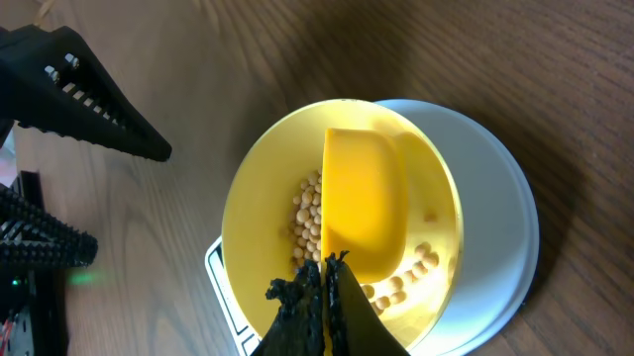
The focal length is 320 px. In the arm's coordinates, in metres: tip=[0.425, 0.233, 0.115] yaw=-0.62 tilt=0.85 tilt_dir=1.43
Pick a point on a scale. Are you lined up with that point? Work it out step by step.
Scale: at (496, 273)
Going straight down, the gripper lands at: (384, 287)
Error right in the image ~ 0.050 m
Error up in the image ~ 0.006 m
Image right, in the arm's axes = (cos(yaw), sin(yaw)) = (cos(-0.62), sin(-0.62)) = (0.814, -0.581)
Image up, in the arm's axes = (-sin(yaw), cos(yaw)) = (0.581, 0.814)
Move = error right * image right + error up * image up = 0.050 * (0.814, -0.581) + 0.006 * (0.581, 0.814) = (0.044, -0.024) m
Target = tip + move = (0.425, 0.233) + (0.044, -0.024) = (0.469, 0.209) m
Length of the move = sqrt(0.044**2 + (-0.024)**2) = 0.050 m
Lined up (within 0.02 m)? 0.050 >= 0.02, so no
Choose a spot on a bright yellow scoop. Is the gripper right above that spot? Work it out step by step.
Bright yellow scoop: at (364, 184)
Going straight down, the gripper lands at: (384, 287)
Error right in the image ~ 0.011 m (as if seen from straight overhead; perspective puts the point's pixel left of the landing spot)
Error up in the image ~ 0.036 m
Image right, in the arm's axes = (cos(yaw), sin(yaw)) = (cos(-0.62), sin(-0.62)) = (0.814, -0.581)
Image up, in the arm's axes = (-sin(yaw), cos(yaw)) = (0.581, 0.814)
Move = error right * image right + error up * image up = 0.011 * (0.814, -0.581) + 0.036 * (0.581, 0.814) = (0.030, 0.023) m
Target = tip + move = (0.425, 0.233) + (0.030, 0.023) = (0.455, 0.256) m
Length of the move = sqrt(0.030**2 + 0.023**2) = 0.038 m
Lined up (within 0.02 m)? 0.038 >= 0.02, so no
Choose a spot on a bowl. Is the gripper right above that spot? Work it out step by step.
Bowl: at (284, 156)
Going straight down, the gripper lands at: (384, 287)
Error right in the image ~ -0.045 m
Error up in the image ~ 0.068 m
Image right, in the arm's axes = (cos(yaw), sin(yaw)) = (cos(-0.62), sin(-0.62)) = (0.814, -0.581)
Image up, in the arm's axes = (-sin(yaw), cos(yaw)) = (0.581, 0.814)
Move = error right * image right + error up * image up = -0.045 * (0.814, -0.581) + 0.068 * (0.581, 0.814) = (0.003, 0.081) m
Target = tip + move = (0.425, 0.233) + (0.003, 0.081) = (0.428, 0.314) m
Length of the move = sqrt(0.003**2 + 0.081**2) = 0.081 m
Lined up (within 0.02 m)? 0.081 >= 0.02, so no
